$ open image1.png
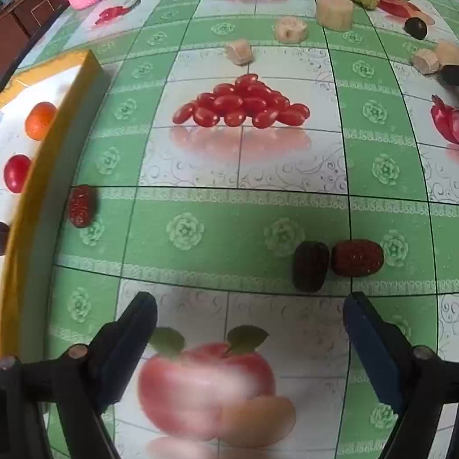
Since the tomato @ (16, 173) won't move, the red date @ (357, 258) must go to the left in the image to meet it.
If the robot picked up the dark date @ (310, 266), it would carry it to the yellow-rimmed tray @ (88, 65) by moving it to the left in the frame.
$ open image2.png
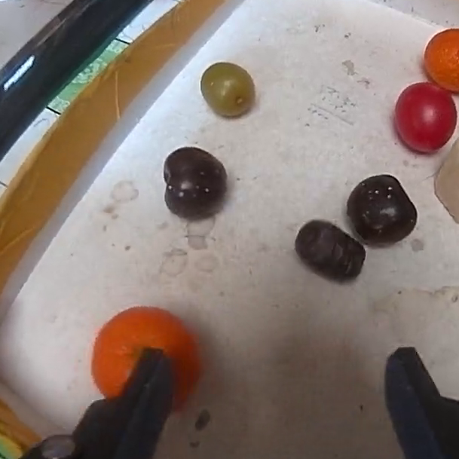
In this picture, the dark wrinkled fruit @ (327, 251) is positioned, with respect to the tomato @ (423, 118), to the left.
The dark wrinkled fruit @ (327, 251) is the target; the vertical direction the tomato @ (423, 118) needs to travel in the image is down.
